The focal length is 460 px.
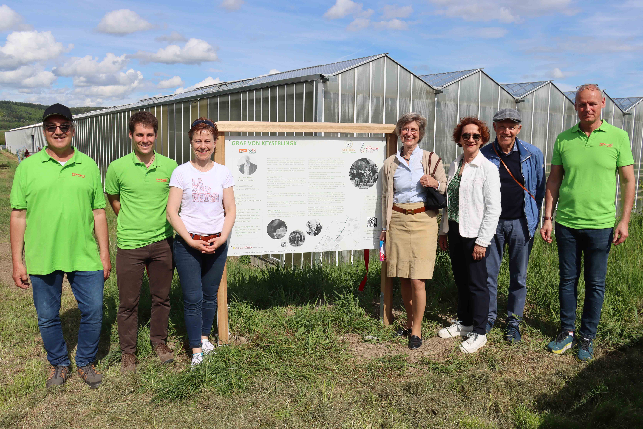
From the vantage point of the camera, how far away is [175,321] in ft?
14.9

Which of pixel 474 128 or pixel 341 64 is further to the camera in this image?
pixel 341 64

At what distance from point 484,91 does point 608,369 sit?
7.37 metres

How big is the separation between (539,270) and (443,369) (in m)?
2.38

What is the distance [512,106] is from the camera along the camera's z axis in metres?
10.6

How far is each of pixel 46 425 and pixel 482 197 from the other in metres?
3.71

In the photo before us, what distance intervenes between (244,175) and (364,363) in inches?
77.2

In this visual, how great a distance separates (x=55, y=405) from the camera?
11.2 feet

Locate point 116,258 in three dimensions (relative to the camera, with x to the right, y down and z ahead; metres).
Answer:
(-1.69, 0.36, 3.78)

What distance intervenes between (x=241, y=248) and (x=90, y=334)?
1403 millimetres

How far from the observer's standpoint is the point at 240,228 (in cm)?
421

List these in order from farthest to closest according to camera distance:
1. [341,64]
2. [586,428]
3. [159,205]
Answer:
[341,64] > [159,205] > [586,428]

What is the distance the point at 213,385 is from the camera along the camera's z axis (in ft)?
11.7

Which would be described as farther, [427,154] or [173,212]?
[427,154]

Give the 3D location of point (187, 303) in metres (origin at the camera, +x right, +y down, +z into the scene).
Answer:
(-1.09, 0.72, 3.74)

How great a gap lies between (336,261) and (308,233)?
9.55 feet

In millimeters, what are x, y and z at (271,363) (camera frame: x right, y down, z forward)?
(-427, 1259, 3898)

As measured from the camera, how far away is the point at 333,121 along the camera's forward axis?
24.4 feet

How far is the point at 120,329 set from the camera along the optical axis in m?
3.85

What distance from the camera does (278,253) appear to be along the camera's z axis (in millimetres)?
6559

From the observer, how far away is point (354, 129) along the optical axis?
4.33 meters

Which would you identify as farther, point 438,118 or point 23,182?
point 438,118

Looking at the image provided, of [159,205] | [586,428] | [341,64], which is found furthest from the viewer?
[341,64]
